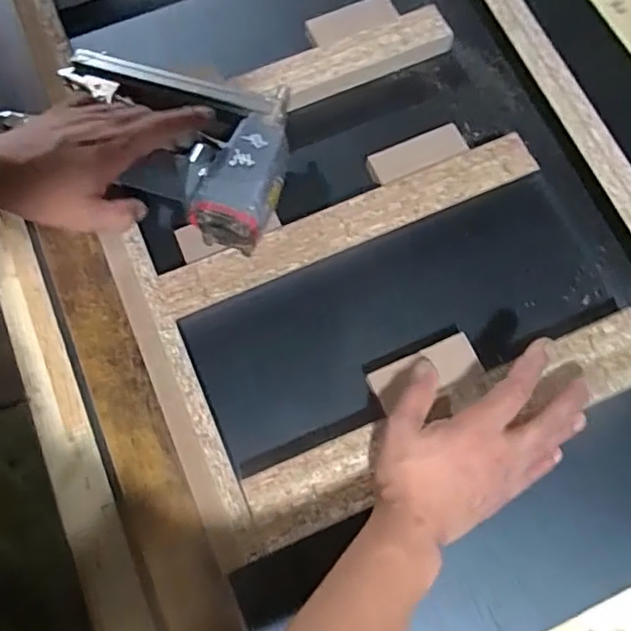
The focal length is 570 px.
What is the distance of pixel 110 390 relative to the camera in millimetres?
414

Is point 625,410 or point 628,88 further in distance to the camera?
point 628,88

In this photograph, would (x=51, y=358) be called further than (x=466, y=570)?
Yes

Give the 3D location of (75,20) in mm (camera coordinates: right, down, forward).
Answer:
(-225, -277, 531)

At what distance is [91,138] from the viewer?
370mm

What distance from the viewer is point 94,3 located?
1.753 ft

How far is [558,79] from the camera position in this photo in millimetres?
488

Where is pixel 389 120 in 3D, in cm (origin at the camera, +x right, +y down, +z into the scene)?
(6.6, -17.3, 50.3)

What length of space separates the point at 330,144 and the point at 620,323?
27.2cm

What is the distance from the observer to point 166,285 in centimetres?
43.3

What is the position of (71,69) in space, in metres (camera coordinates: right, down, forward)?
(-0.200, -0.202, 0.464)

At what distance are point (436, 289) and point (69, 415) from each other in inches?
11.84

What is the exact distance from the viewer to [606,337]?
0.416m

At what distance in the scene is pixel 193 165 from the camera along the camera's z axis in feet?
1.393

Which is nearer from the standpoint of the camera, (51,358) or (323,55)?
(51,358)

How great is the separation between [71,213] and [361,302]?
21.6 centimetres

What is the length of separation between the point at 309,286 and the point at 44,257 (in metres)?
0.212

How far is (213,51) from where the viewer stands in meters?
0.569

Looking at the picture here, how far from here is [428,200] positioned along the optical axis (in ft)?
1.480

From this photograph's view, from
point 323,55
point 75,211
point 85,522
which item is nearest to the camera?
point 75,211

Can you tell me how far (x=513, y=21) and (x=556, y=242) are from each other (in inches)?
8.26

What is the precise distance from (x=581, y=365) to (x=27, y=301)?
17.05 inches

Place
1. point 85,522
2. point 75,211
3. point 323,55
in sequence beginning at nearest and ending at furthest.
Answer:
1. point 75,211
2. point 85,522
3. point 323,55
